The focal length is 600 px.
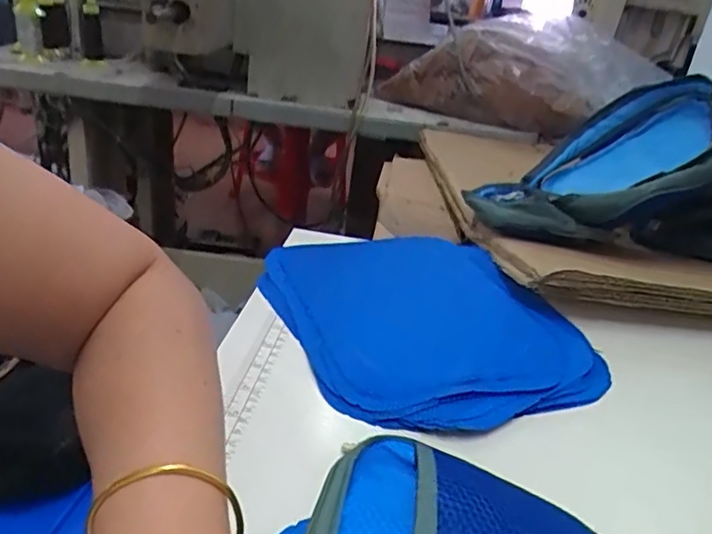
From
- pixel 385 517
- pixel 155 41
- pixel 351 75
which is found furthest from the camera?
pixel 351 75

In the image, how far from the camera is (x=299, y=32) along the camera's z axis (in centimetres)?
115.5

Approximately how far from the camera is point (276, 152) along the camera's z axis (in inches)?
87.06

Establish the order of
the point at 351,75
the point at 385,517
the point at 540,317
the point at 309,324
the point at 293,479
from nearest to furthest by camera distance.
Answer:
the point at 385,517
the point at 309,324
the point at 540,317
the point at 293,479
the point at 351,75

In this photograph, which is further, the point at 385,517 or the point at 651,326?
the point at 651,326

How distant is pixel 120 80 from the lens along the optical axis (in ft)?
3.944

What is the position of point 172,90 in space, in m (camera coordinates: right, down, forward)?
(-0.361, -0.348, 1.182)

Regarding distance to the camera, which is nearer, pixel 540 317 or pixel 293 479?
pixel 540 317

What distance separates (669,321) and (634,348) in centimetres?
3.9

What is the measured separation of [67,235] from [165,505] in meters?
0.153

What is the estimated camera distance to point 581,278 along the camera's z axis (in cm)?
51.5

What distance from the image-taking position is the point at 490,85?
1.078 m

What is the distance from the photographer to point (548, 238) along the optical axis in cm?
63.4

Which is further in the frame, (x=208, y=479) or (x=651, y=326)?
(x=651, y=326)

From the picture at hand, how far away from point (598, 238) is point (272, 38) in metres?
0.837

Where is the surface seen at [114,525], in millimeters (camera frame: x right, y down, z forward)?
(-93, 100, 233)

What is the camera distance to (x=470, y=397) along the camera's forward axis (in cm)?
40.6

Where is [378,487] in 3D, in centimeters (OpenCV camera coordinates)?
(1.0, 9.7, 26.3)

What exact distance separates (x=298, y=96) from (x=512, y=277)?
792 mm

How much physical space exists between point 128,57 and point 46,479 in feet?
3.180

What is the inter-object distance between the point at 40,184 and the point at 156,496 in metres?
0.170

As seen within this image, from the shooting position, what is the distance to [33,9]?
3.918 ft

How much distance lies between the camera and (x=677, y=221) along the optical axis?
70.5 centimetres
